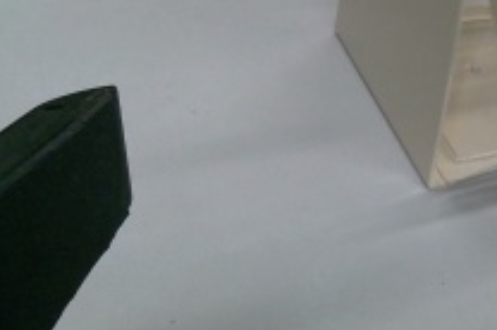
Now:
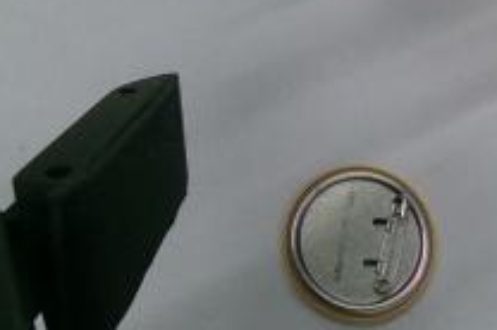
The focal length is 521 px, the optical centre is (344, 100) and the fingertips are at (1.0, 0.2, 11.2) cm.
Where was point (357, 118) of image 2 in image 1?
out of view
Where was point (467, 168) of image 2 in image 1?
out of view
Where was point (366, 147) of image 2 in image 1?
out of view
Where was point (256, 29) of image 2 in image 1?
[371, 246]
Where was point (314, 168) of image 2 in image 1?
out of view
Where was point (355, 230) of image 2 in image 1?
out of view
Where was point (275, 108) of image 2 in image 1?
[387, 317]
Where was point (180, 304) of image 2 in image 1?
out of view
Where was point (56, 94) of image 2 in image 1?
[203, 276]
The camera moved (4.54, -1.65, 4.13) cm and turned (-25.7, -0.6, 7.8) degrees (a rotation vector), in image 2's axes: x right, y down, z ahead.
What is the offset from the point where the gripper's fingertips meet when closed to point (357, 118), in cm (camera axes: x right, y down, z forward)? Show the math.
Same point in image 1: out of view, so can't triangulate
Depth ≈ 17.0 cm
Right of the camera = (x - centre x) * depth / focal length = (357 - 344) * 17.0 / 521 = 0.4 cm
Down from the camera = (y - centre y) * depth / focal length = (118 - 100) * 17.0 / 521 = 0.6 cm
Offset = (right, down, depth) - fingertips = (0.4, 0.6, 17.0) - (1.0, 0.2, 11.2) = (-0.6, 0.4, 5.8) cm
Between the fingers? no
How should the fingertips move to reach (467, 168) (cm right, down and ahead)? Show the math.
Same point in image 1: out of view, so can't triangulate
Depth ≈ 16.6 cm
Right of the camera = (x - centre x) * depth / focal length = (467 - 344) * 16.6 / 521 = 3.9 cm
Down from the camera = (y - centre y) * depth / focal length = (168 - 100) * 16.6 / 521 = 2.2 cm
Offset = (right, down, depth) - fingertips = (3.9, 2.2, 16.6) - (1.0, 0.2, 11.2) = (2.9, 2.0, 5.4) cm
Between the fingers? no
